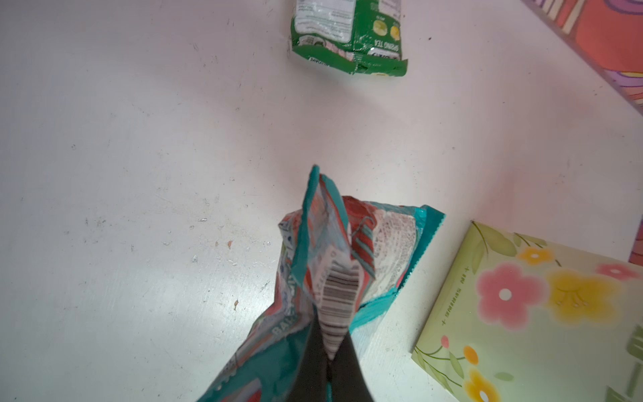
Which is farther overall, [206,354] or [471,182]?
[471,182]

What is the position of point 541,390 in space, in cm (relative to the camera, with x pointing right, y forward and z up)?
(18.5, 19.0, -15.3)

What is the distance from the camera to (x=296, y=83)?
237mm

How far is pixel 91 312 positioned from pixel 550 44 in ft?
2.206

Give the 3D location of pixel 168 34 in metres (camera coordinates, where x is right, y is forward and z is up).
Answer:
(-0.137, 0.200, 0.136)

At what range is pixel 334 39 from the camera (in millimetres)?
219

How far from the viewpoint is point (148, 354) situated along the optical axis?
0.733ft

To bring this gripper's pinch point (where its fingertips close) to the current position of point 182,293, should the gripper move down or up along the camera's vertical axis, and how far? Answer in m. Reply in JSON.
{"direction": "down", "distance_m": 0.041}

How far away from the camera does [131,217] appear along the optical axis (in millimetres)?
206

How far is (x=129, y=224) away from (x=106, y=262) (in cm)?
3.8

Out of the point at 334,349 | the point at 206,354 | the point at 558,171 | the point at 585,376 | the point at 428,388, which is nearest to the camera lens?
the point at 334,349

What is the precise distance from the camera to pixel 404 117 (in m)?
0.281

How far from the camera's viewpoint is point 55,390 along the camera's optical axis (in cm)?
20.4

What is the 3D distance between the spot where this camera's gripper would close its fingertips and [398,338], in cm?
28.4

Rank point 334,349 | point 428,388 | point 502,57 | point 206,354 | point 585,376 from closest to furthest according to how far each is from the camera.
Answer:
1. point 334,349
2. point 585,376
3. point 206,354
4. point 502,57
5. point 428,388

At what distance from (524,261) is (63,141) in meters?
0.450

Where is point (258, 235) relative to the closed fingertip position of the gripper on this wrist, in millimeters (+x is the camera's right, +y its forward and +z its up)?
(-70, 148, 12)

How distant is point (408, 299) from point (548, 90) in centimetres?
38.7

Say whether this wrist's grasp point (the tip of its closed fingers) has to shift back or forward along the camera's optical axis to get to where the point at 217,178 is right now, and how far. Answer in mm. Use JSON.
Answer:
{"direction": "forward", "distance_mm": 129}

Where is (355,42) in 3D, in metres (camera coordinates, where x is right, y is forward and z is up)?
(0.033, 0.226, 0.146)

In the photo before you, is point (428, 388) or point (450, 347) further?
point (428, 388)

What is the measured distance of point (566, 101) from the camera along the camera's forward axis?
379 millimetres

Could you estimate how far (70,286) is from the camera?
19.8 centimetres

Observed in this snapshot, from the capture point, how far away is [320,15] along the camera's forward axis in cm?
20.7

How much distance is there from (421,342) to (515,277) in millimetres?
154

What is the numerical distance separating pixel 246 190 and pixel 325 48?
0.151 meters

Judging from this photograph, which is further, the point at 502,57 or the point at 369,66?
the point at 502,57
